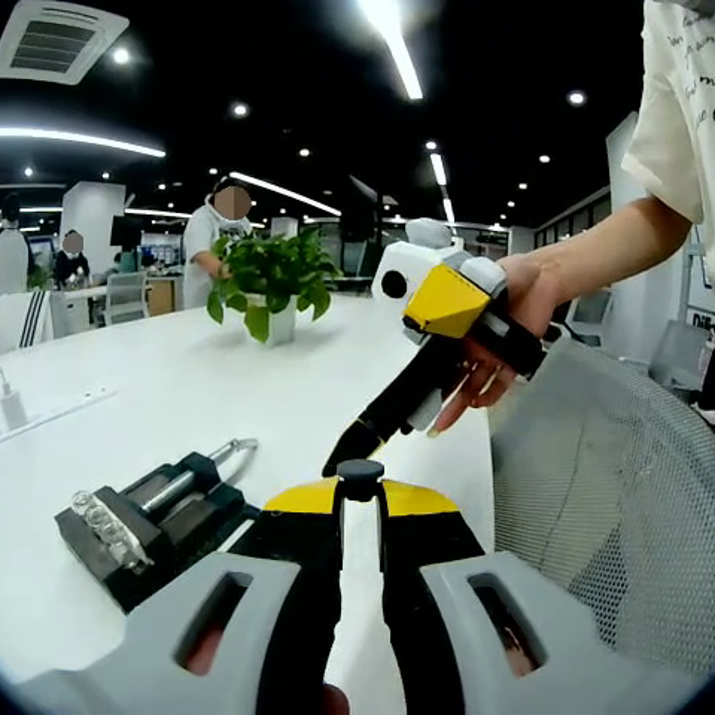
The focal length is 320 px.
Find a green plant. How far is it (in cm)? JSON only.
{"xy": [277, 268], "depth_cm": 70.0}
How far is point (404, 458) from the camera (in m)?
0.34
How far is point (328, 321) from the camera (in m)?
1.15
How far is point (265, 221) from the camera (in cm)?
554.1
